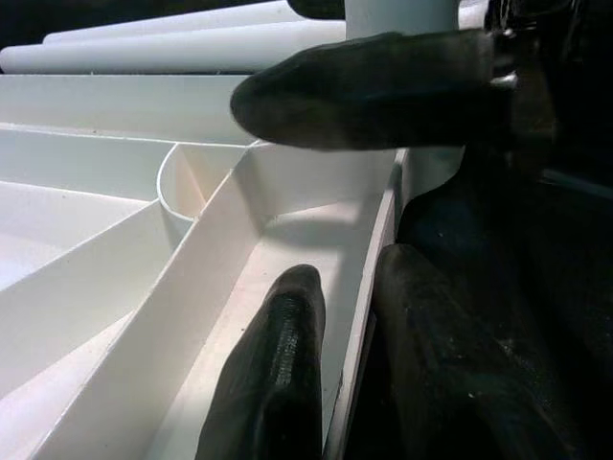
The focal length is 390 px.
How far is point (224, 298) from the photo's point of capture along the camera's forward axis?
0.464 ft

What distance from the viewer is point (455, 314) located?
6.7cm

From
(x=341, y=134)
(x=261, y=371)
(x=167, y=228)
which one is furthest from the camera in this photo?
(x=167, y=228)

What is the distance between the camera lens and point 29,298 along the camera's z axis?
4.97 inches

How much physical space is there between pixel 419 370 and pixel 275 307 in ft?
0.09

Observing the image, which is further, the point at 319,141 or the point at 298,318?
the point at 319,141

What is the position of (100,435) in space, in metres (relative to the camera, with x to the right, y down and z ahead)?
(-0.050, 0.048, 0.092)

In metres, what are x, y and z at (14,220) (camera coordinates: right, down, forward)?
(-0.155, -0.005, 0.203)

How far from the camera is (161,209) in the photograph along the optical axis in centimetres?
14.9

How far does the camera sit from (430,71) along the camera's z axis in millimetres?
93

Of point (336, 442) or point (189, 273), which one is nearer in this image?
point (336, 442)

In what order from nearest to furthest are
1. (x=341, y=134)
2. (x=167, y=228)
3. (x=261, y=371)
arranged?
1. (x=261, y=371)
2. (x=341, y=134)
3. (x=167, y=228)

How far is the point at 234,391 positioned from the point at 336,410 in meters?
0.02

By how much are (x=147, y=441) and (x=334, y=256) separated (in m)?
0.08

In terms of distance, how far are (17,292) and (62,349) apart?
0.084 ft

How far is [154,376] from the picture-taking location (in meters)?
0.11

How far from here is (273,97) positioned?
108 millimetres

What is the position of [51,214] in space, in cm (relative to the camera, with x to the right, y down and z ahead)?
(-13.4, -0.9, 20.0)

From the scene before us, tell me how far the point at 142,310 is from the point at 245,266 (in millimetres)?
56

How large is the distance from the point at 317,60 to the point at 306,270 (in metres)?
0.06

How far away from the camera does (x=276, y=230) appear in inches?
6.55

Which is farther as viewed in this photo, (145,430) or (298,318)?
(145,430)

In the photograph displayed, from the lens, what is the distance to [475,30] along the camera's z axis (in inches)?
3.53
